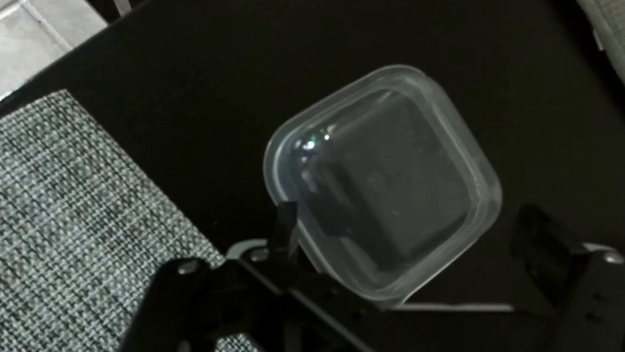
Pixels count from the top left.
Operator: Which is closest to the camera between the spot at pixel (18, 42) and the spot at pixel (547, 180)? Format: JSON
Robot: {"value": "spot at pixel (547, 180)"}
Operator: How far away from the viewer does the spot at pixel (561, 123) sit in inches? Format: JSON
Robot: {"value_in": 8.5}
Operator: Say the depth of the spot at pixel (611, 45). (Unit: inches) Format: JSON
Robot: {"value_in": 8.6}
